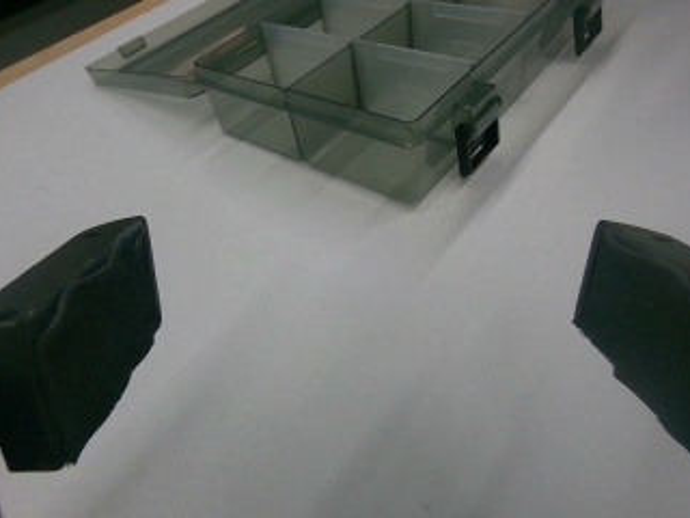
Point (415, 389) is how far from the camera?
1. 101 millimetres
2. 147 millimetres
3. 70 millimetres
2
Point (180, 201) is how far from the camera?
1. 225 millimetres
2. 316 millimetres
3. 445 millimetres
1
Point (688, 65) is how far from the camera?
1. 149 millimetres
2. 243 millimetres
2
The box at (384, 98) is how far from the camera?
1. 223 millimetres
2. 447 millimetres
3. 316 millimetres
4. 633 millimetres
1
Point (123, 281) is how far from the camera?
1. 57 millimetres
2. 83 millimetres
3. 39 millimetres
2
